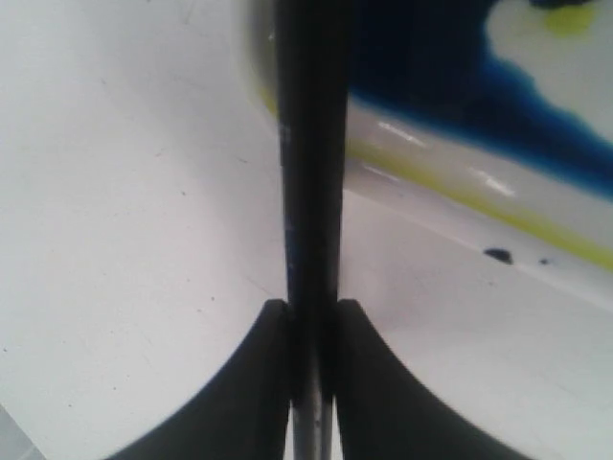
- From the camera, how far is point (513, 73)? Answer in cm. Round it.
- It's 9 centimetres away.
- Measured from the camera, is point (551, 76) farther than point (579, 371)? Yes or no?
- No.
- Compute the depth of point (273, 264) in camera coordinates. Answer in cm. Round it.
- Somewhere near 14 centimetres.
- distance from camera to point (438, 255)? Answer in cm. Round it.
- Depth: 12 centimetres.
